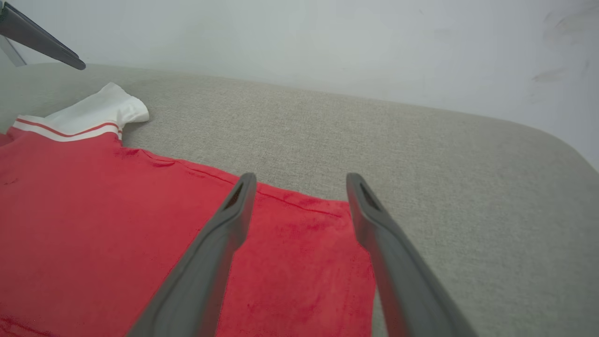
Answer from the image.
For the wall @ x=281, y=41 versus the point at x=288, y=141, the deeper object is the wall @ x=281, y=41.
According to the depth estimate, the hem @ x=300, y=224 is 19 centimetres from the camera.
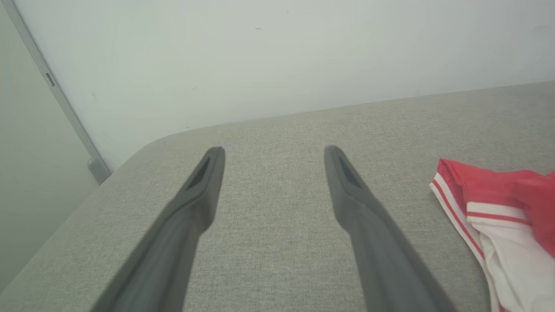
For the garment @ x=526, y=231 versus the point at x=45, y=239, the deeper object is the point at x=45, y=239.
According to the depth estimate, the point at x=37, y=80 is 67 centimetres from the camera.
